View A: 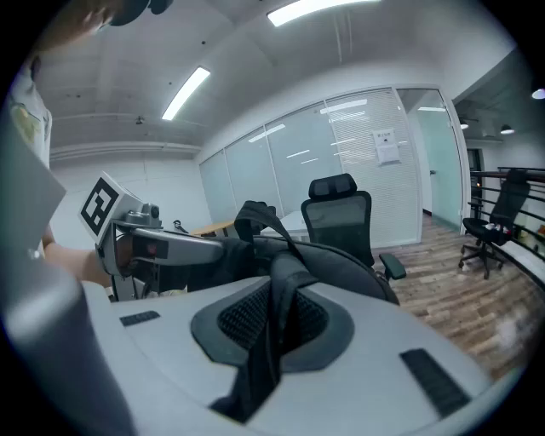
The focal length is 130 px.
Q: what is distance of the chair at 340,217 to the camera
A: 0.89 metres
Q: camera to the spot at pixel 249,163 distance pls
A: 2.33 metres
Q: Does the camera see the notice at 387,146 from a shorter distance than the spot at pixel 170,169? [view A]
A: yes
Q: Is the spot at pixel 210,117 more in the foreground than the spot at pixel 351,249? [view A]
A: no
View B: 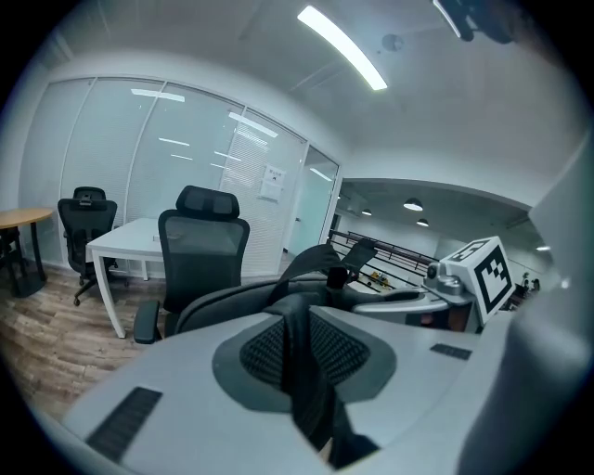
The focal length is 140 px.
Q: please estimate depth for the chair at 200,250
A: 0.70 metres
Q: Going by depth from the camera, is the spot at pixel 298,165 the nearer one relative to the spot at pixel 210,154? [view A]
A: yes
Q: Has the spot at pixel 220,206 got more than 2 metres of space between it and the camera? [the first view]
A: yes
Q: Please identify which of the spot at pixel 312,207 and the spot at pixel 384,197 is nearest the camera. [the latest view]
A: the spot at pixel 312,207
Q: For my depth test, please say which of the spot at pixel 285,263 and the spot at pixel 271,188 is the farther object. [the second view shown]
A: the spot at pixel 285,263
